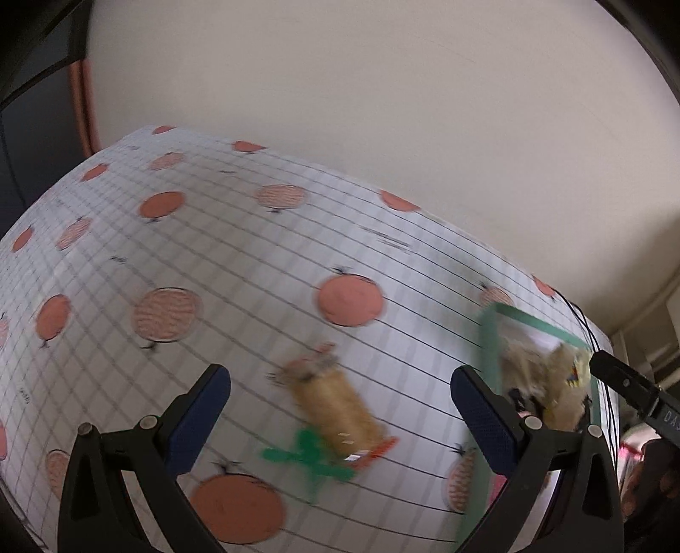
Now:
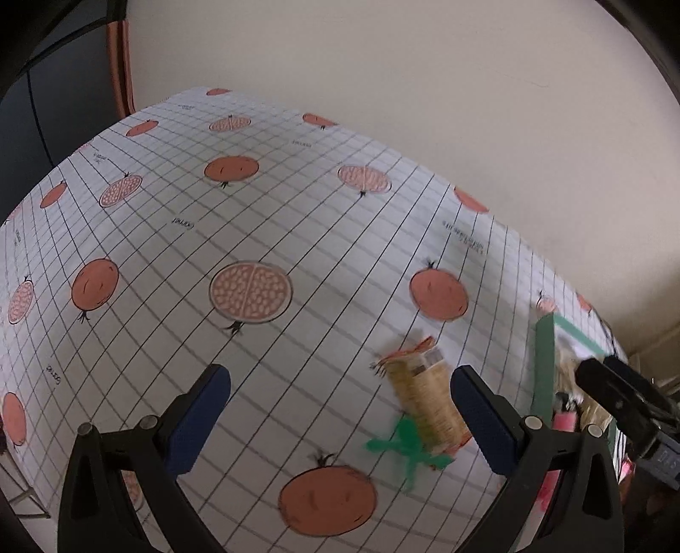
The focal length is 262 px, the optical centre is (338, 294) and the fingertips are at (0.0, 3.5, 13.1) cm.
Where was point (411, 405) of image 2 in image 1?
[306, 413]
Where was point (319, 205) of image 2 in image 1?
[234, 228]
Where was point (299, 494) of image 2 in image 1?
[208, 500]
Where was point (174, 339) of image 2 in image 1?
[109, 360]
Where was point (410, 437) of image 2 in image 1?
[309, 447]
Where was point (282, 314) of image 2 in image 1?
[191, 333]
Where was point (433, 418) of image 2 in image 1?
[330, 426]
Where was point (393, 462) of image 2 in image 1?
[294, 471]
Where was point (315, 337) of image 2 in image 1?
[219, 352]
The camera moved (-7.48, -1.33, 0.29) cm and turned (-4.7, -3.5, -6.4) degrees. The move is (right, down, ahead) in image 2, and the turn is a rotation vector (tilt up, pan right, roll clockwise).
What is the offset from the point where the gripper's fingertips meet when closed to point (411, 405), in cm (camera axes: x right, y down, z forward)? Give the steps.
In image 1: (306, 413)
Lens distortion: too large to triangulate
Depth by eye ≈ 18.2 cm
Right of the camera ≈ 5.6 cm
Down from the camera ≈ 8.5 cm
From the fingertips = (right, down, depth) − fingertips = (5.6, 8.5, 18.2) − (0.0, 3.5, 13.1) = (5.6, 5.0, 5.1) cm
Would closing now pinch that exact spot? no
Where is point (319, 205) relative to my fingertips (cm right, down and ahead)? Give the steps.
In image 1: (234, 228)
Lens distortion: too large to triangulate
Depth by eye ≈ 28.0 cm
Right of the camera ≈ -2.1 cm
Down from the camera ≈ -9.9 cm
From the fingertips = (right, down, depth) − fingertips = (-2.1, -9.9, 28.0) − (0.0, 3.5, 13.1) = (-2.1, -13.4, 14.9) cm
Would closing now pinch that exact spot? no
